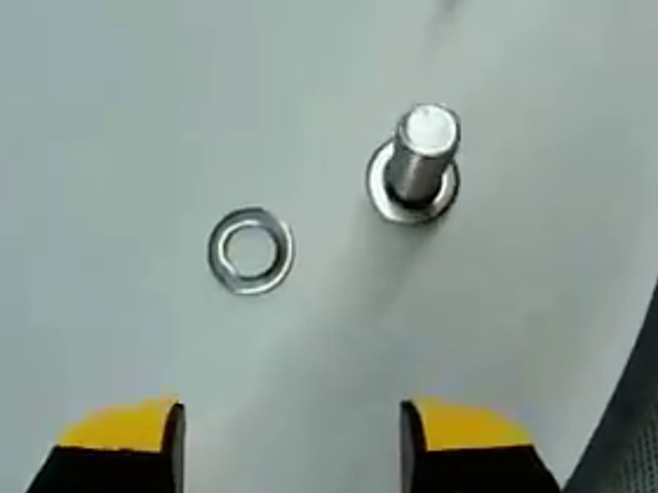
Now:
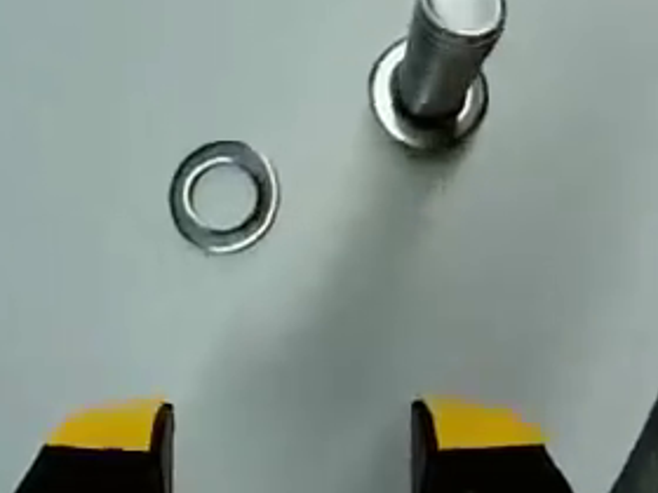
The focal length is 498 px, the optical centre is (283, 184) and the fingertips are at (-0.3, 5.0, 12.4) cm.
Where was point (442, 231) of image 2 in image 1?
[421, 287]
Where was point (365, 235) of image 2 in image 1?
[361, 288]
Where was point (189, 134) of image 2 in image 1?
[224, 199]
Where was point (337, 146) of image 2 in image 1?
[340, 216]
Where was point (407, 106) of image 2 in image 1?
[395, 191]
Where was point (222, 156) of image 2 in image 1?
[249, 220]
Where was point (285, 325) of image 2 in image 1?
[296, 354]
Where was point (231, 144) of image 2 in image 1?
[257, 211]
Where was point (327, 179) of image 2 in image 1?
[333, 240]
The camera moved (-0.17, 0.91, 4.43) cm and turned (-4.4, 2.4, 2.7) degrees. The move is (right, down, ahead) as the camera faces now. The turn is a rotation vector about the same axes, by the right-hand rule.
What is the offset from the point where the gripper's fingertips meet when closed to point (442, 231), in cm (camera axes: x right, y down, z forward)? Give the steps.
In image 1: (421, 287)
Lens distortion: small
Corrected for the turn = (421, 287) rotated by (4.4, -2.4, -2.7) degrees = (401, 241)
Disparity in x = 401 - 442 = -41 px
Pixels from centre = 401 - 283 = 118 px
Depth = (focal length * move right - pixels from centre * move ahead) / disparity = (498 * (-0.17) - 118 * 4.43) / (-41) = (-84.66 - 522.74) / (-41) = -607.4 / (-41) = 14.8 cm
Right of the camera ~ 4.9 cm
Down from the camera ~ 1.4 cm
From the fingertips = (right, down, depth) - fingertips = (4.9, 1.4, 14.8) - (-0.3, 5.0, 12.4) = (5.2, -3.6, 2.4) cm
If I closed now, would that point be between the fingertips? no
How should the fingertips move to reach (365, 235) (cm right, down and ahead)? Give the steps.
In image 1: (361, 288)
Lens distortion: small
Corrected for the turn = (361, 288) rotated by (4.4, -2.4, -2.7) degrees = (343, 245)
Disparity in x = 343 - 365 = -22 px
Pixels from centre = 343 - 283 = 60 px
Depth = (focal length * move right - pixels from centre * move ahead) / disparity = (498 * (-0.17) - 60 * 4.43) / (-22) = (-84.66 - 265.8) / (-22) = -350.46 / (-22) = 15.9 cm
Right of the camera = (x - centre x) * depth / focal length = (365 - 283) * 15.9 / 498 = 2.6 cm
Down from the camera = (y - centre y) * depth / focal length = (235 - 184) * 15.9 / 498 = 1.6 cm
From the fingertips = (right, down, depth) - fingertips = (2.6, 1.6, 15.9) - (-0.3, 5.0, 12.4) = (2.9, -3.4, 3.5) cm
If I closed now, would that point be between the fingertips? no
